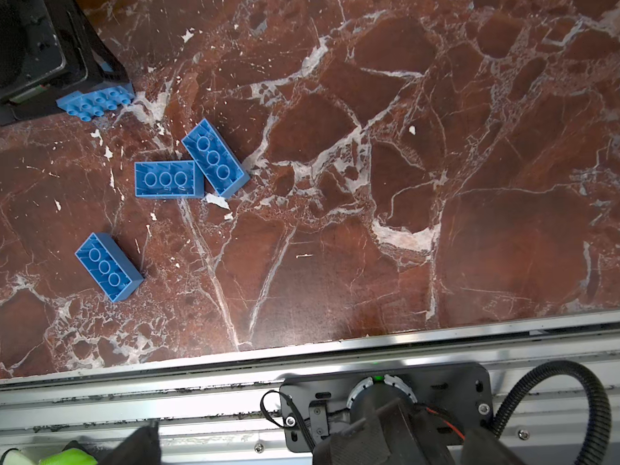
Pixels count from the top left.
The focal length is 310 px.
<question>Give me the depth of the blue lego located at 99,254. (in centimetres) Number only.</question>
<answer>32.1</answer>
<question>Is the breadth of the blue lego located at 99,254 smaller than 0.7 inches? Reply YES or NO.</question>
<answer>NO.</answer>
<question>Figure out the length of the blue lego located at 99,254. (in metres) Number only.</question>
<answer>0.070</answer>
